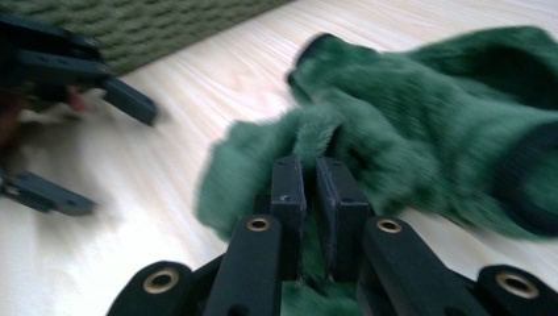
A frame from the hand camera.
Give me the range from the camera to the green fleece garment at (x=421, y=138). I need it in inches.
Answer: 5.9 inches
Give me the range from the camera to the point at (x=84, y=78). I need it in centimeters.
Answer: 19.9 centimeters
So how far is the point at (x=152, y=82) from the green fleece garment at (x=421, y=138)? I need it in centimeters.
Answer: 23.4 centimeters
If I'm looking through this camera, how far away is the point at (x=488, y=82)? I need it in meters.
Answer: 0.201 meters
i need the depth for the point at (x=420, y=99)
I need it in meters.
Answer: 0.147 meters
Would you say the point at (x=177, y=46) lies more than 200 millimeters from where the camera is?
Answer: yes
